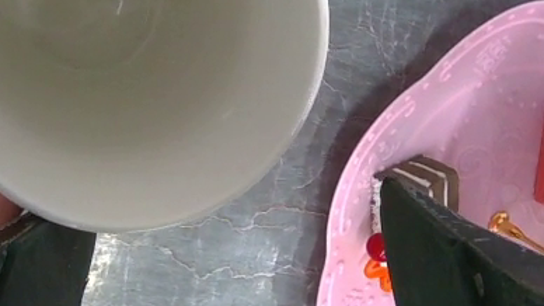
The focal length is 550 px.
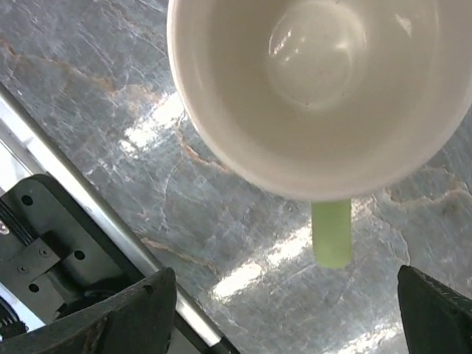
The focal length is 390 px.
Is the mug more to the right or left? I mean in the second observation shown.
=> Right
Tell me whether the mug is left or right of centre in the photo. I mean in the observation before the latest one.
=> Left
